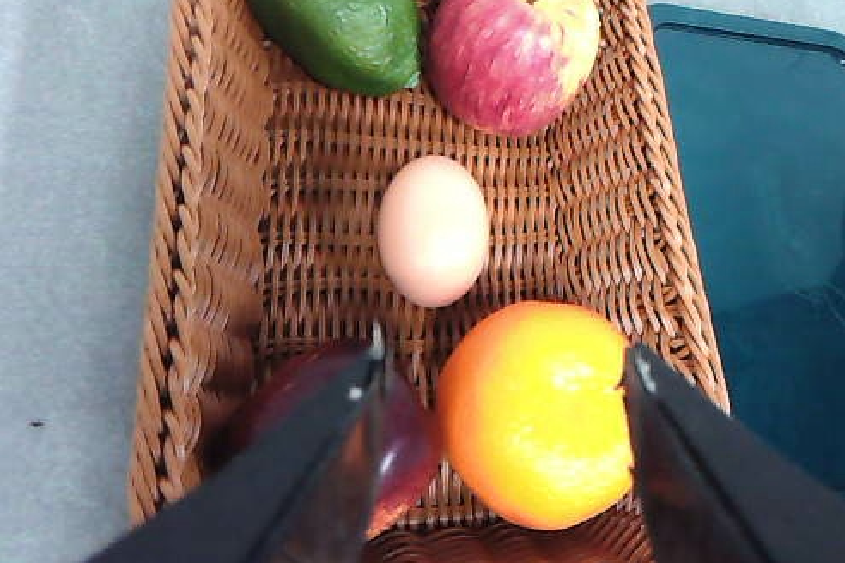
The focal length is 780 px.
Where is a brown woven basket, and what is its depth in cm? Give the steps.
Location: (277, 167)
Edge pixels: (157, 188), (661, 90)
Size in pixels = √((661 - 157)² + (188 - 90)²) = 513 px
Actual size ≈ 20.4 cm
Depth = focal length · actual size / size in pixels = 780 · 20.4 / 513 = 31.0 cm
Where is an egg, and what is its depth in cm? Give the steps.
Location: (433, 217)
Edge pixels: (432, 157), (432, 306)
Size in pixels = 306 - 157 = 149 px
Actual size ≈ 5.8 cm
Depth = focal length · actual size / size in pixels = 780 · 5.8 / 149 = 30.4 cm
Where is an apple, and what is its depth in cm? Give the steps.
Location: (514, 38)
Edge pixels: (439, 8), (583, 80)
Size in pixels = √((583 - 439)² + (80 - 8)²) = 161 px
Actual size ≈ 6.6 cm
Depth = focal length · actual size / size in pixels = 780 · 6.6 / 161 = 32.0 cm
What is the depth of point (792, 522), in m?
0.078
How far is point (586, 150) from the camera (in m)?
0.355
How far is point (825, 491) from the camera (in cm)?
8.4
